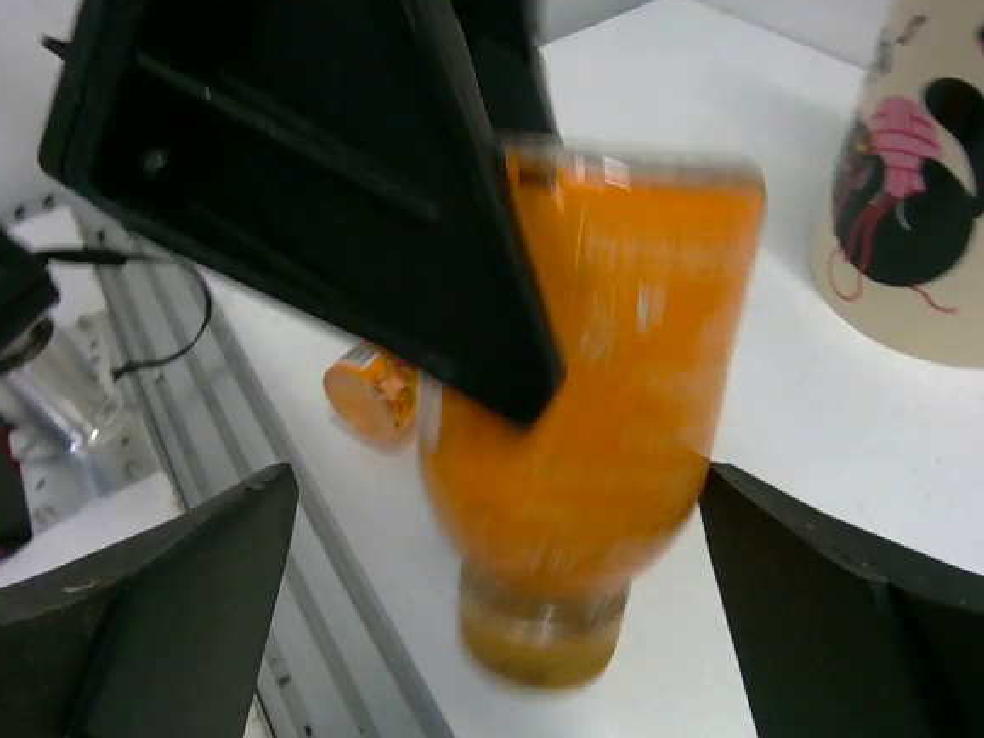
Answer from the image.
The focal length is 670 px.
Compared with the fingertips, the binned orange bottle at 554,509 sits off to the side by 1.2 centimeters right.
